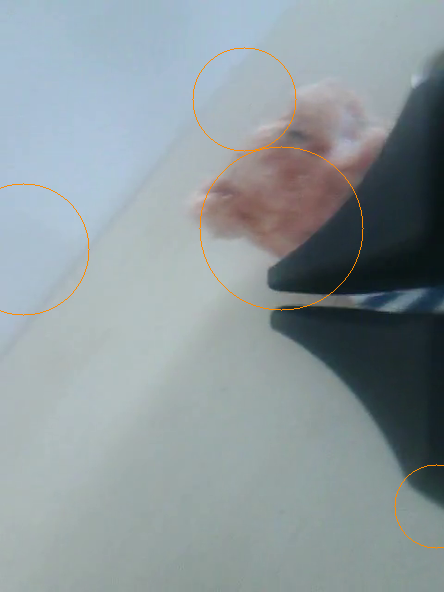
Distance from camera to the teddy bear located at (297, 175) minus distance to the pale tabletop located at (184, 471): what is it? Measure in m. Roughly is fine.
Looks like -0.05 metres.
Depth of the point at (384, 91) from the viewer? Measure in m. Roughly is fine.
Approximately 0.51 metres.
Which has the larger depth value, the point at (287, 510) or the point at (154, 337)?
The point at (154, 337) is the more distant one.
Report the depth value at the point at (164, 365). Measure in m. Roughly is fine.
Around 0.42 metres.
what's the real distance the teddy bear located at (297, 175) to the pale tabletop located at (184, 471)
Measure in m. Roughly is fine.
0.23 metres or so.
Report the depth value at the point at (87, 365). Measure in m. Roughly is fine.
It's 0.46 metres away.
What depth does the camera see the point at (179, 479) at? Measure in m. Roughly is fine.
I'd say 0.35 metres.
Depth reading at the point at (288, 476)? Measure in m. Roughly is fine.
I'd say 0.31 metres.
